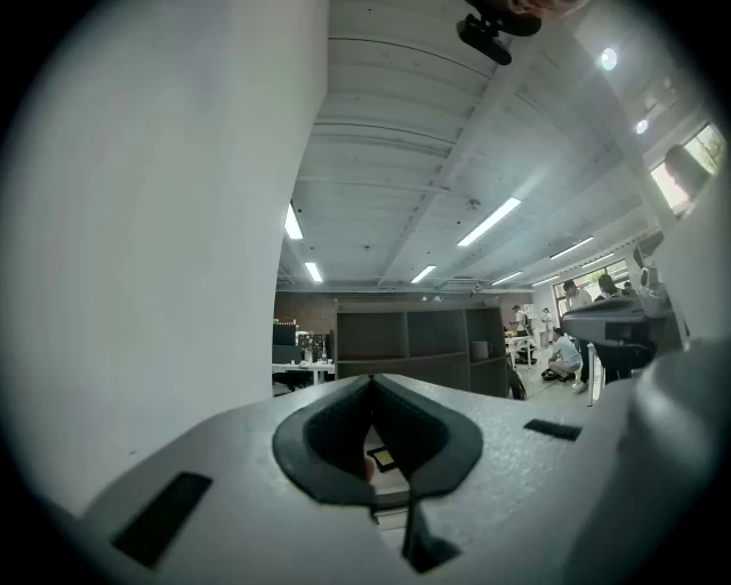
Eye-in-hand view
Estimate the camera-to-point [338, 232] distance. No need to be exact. Around 3.0 metres
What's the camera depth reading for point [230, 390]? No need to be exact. Around 0.2 metres
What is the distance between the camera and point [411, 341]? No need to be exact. Around 0.9 metres
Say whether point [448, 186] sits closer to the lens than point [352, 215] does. Yes
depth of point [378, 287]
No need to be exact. Around 4.8 metres
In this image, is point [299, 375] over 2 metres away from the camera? Yes
